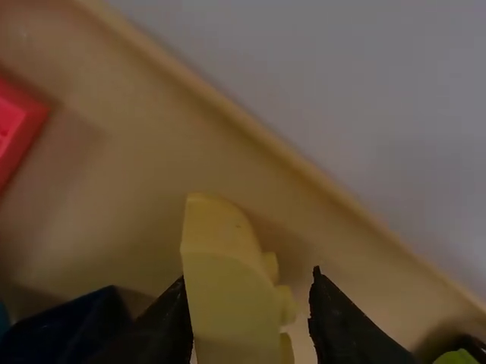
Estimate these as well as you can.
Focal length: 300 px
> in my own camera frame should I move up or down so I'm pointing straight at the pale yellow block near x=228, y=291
up
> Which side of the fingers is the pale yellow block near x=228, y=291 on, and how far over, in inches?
0.2 inches left
